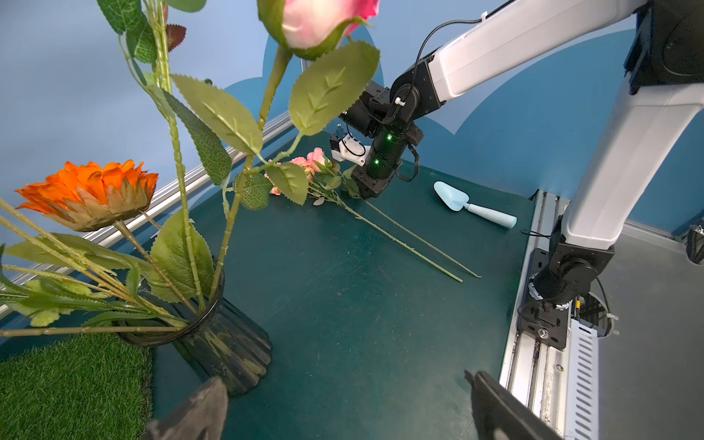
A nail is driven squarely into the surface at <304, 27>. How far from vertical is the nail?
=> approximately 73°
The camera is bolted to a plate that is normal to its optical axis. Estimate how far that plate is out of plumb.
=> approximately 47°
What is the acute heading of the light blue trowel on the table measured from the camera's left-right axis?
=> approximately 30°
